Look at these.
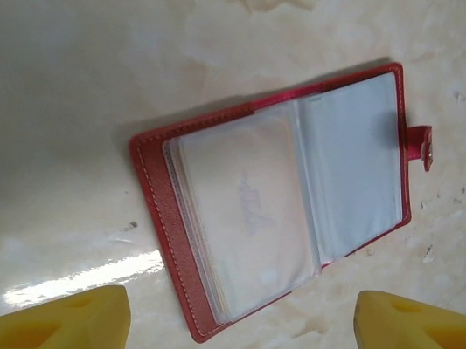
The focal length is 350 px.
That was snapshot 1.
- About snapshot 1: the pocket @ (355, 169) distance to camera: 188mm
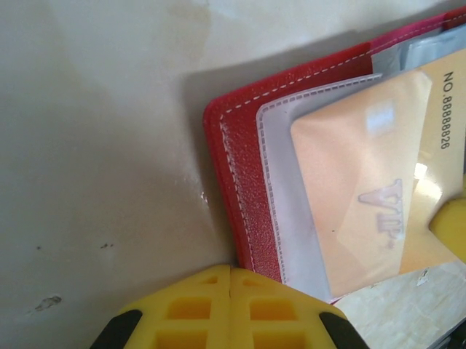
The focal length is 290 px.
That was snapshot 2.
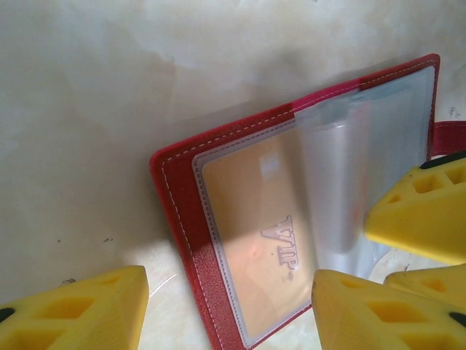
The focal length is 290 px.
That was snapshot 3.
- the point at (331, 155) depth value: 120mm
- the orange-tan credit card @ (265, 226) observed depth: 115mm
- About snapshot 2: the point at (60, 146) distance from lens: 58mm
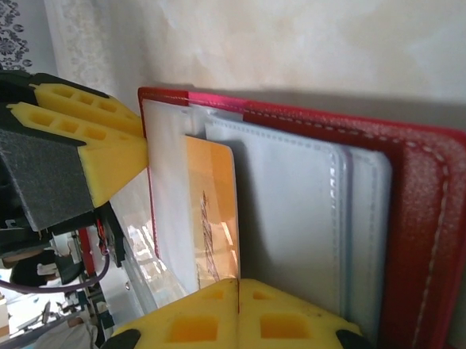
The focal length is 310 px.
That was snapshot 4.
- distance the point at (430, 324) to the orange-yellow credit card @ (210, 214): 74mm
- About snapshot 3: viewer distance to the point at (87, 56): 77mm
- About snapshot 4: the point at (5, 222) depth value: 161mm
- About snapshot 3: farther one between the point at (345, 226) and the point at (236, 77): the point at (345, 226)
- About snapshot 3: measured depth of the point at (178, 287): 111mm
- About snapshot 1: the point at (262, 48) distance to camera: 161mm
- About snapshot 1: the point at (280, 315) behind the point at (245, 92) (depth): 33mm
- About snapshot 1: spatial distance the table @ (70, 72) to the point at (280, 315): 161mm
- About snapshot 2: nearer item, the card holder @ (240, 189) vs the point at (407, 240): the card holder @ (240, 189)
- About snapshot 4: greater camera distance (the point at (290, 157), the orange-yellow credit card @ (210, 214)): the orange-yellow credit card @ (210, 214)
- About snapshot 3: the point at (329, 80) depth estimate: 123mm
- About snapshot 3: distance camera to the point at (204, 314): 112mm
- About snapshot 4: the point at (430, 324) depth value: 60mm
